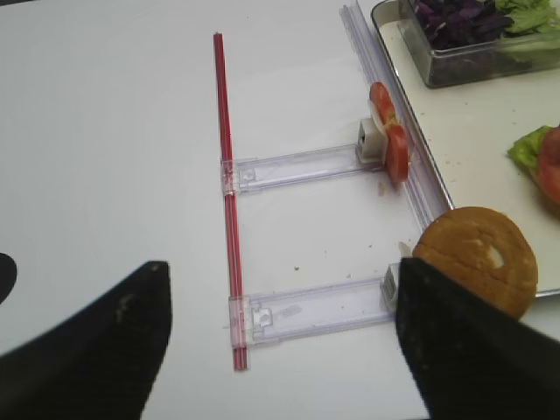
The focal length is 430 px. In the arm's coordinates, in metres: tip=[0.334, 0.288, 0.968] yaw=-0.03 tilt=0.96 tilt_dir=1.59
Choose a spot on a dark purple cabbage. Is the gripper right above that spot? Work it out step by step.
Dark purple cabbage: at (453, 24)
Going straight down, the gripper lands at: (301, 401)
Offset right in the picture ≈ 0.180 m
Offset up in the picture ≈ 0.365 m
Picture right, in the arm's axes = (cos(yaw), sin(yaw)) = (cos(-0.03), sin(-0.03)) = (1.000, -0.030)
Picture up, in the arm's axes = (-sin(yaw), cos(yaw)) = (0.030, 1.000)
Move = offset right * picture right + offset up * picture up = 0.180 * (1.000, -0.030) + 0.365 * (0.030, 1.000) = (0.191, 0.360) m
New position = tip + move = (0.334, 0.288) + (0.191, 0.360) = (0.525, 0.648) m
Distance to move = sqrt(0.191^2 + 0.360^2) = 0.408 m
Lined up (within 0.02 m)? 0.408 >= 0.02, so no
